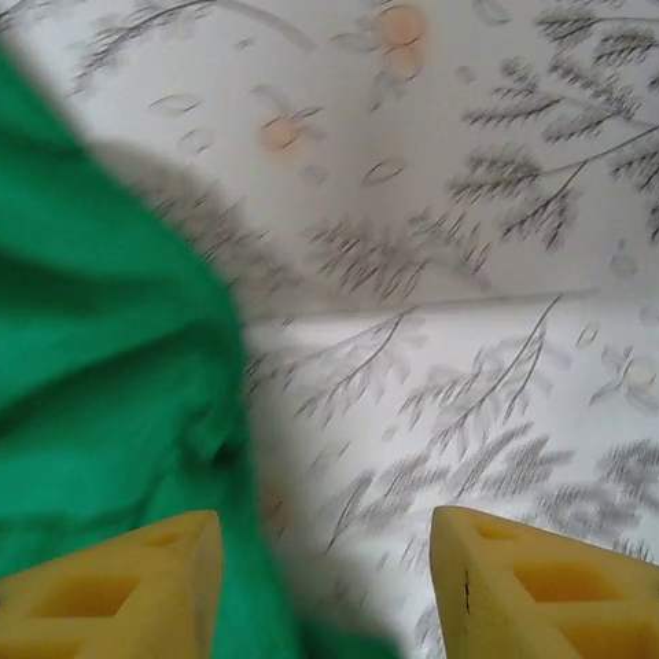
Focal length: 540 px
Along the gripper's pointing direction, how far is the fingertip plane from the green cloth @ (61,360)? About 53 millimetres.
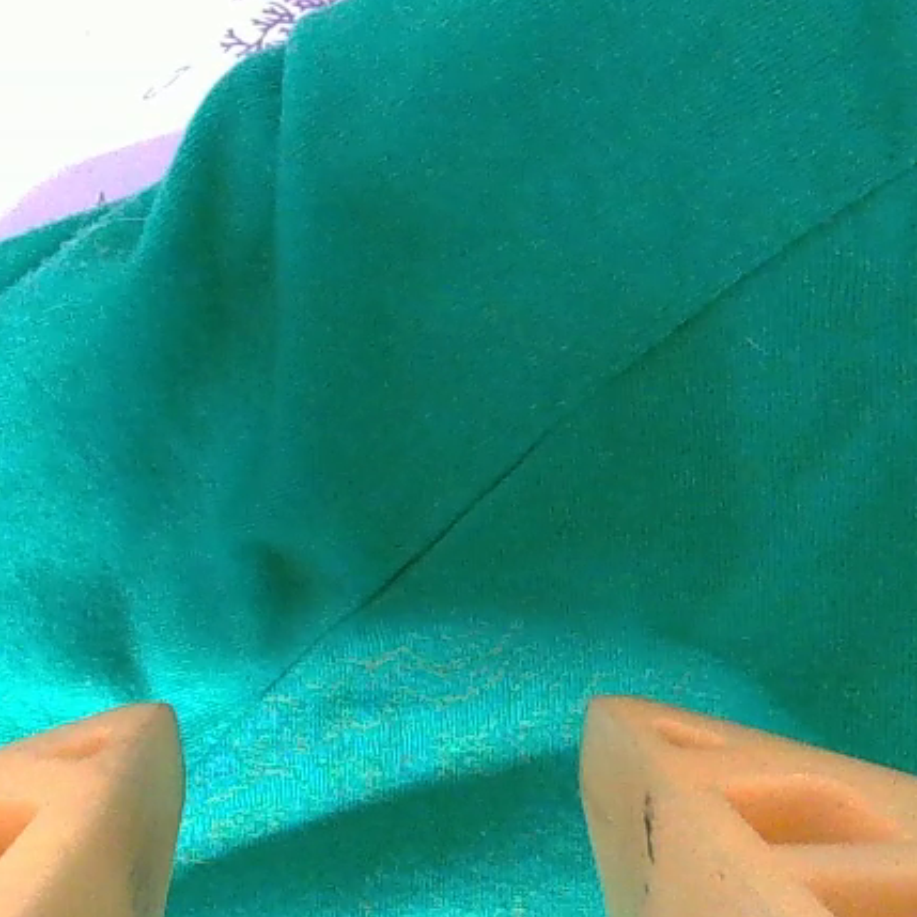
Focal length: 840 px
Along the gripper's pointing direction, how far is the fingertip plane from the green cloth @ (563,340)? About 41 millimetres.
